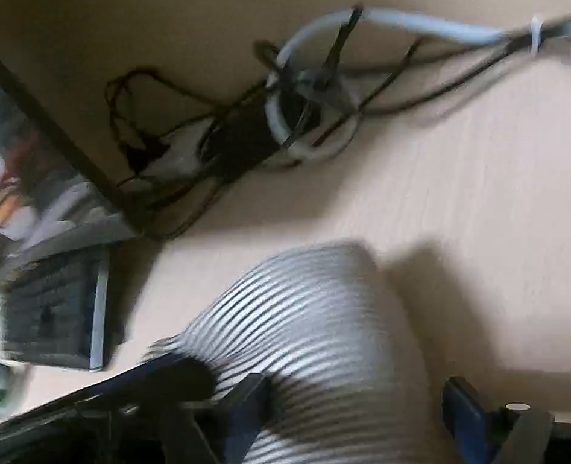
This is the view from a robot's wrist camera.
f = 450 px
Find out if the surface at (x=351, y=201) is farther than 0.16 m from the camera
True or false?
True.
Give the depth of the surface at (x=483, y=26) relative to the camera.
26.5 cm.
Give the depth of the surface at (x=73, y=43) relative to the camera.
41.9 cm.
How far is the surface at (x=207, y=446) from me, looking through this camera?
7.8 cm.
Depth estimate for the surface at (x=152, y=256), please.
42.3 cm.
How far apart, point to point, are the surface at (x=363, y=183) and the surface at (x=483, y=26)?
14.1 cm.
